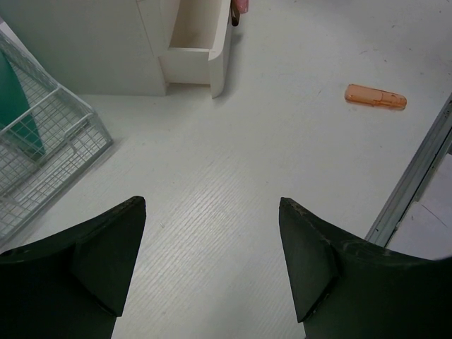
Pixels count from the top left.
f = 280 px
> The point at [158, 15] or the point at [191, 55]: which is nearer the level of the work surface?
the point at [191, 55]
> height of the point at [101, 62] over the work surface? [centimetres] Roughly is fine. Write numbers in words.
seven centimetres
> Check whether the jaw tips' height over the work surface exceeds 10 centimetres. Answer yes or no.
yes
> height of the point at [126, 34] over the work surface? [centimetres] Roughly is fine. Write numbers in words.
eleven centimetres
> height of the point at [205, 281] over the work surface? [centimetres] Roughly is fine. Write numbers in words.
zero centimetres
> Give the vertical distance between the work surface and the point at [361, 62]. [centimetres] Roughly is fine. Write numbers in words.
zero centimetres
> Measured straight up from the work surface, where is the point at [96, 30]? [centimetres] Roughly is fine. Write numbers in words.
twelve centimetres
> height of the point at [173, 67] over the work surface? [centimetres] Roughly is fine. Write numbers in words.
five centimetres
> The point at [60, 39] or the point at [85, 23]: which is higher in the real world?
the point at [85, 23]
